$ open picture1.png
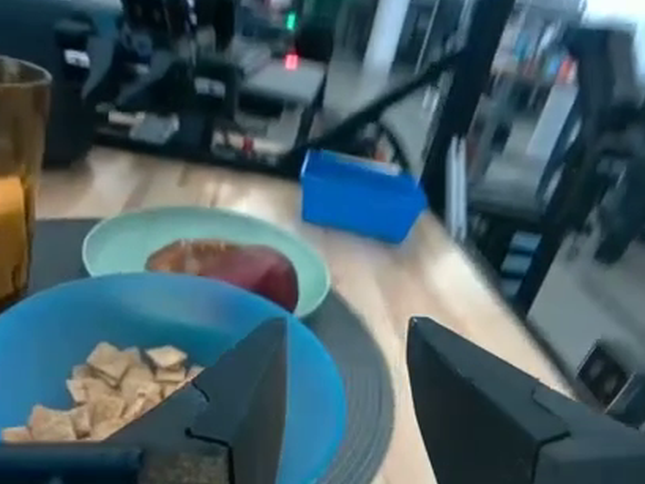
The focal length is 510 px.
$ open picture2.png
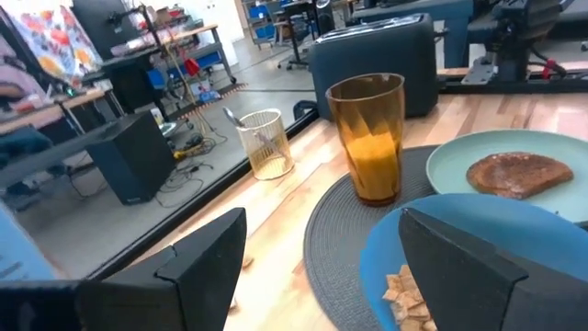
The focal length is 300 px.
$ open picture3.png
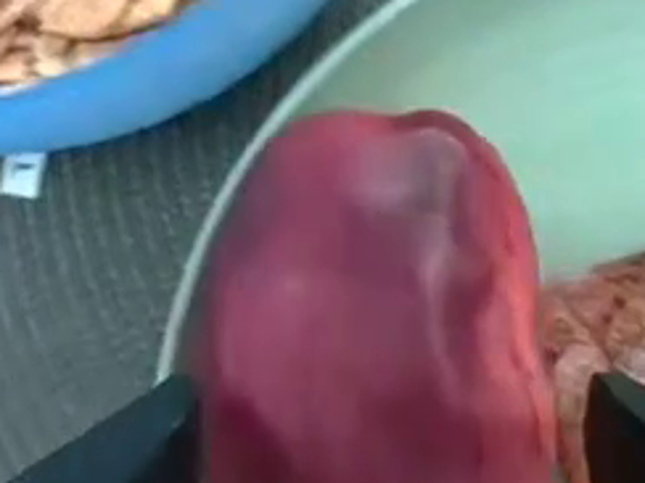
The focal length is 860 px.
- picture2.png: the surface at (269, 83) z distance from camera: 461cm
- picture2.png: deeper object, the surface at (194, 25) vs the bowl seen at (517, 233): The surface at (194, 25)
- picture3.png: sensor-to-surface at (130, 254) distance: 19cm
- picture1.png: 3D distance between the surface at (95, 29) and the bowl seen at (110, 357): 35cm
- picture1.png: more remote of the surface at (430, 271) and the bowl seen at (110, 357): The surface at (430, 271)
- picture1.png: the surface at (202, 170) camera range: 71cm
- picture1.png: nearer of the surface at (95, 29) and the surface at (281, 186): The surface at (95, 29)
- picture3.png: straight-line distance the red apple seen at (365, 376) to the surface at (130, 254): 9cm
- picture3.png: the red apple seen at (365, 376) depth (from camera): 12cm
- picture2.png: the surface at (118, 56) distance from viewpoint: 316cm
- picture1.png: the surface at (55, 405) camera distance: 26cm
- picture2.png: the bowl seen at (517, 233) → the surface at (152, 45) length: 388cm
